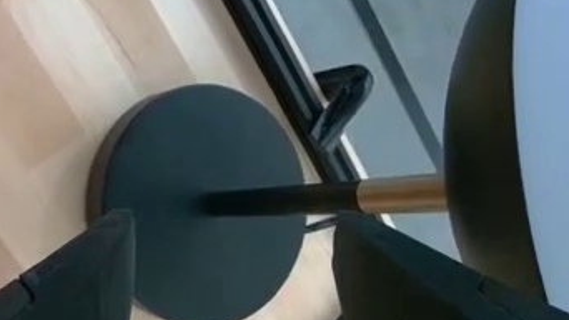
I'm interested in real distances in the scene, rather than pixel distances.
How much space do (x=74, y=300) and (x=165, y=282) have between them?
0.26 m

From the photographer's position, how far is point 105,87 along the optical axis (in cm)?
32.4

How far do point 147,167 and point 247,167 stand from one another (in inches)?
2.80

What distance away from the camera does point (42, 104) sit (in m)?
0.30

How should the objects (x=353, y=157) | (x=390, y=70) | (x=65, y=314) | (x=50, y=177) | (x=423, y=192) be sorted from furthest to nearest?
1. (x=390, y=70)
2. (x=353, y=157)
3. (x=50, y=177)
4. (x=423, y=192)
5. (x=65, y=314)

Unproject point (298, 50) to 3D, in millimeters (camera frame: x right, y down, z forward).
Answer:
(9, -83, 416)

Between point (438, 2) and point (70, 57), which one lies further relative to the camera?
point (438, 2)

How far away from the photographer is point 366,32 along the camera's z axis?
5.824ft

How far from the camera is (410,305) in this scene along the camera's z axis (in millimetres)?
81

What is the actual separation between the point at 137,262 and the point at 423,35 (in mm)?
1812

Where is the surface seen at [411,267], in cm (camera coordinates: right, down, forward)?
(1.8, 1.6, 8.3)

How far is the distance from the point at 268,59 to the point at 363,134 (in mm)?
1351

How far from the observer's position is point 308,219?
418 millimetres

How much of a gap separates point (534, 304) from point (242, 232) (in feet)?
0.93

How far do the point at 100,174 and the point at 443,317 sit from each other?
263 millimetres

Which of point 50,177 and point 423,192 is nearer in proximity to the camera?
point 423,192

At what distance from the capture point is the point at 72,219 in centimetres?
30.6

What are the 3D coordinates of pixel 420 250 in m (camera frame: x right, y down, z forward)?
(0.021, 0.014, 0.090)

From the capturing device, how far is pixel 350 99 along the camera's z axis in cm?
41.6

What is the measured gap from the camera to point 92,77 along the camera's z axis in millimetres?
319

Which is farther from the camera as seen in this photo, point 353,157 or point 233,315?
point 353,157

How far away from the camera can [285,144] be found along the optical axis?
37.8 cm

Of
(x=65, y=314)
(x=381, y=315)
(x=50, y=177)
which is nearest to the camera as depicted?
(x=65, y=314)
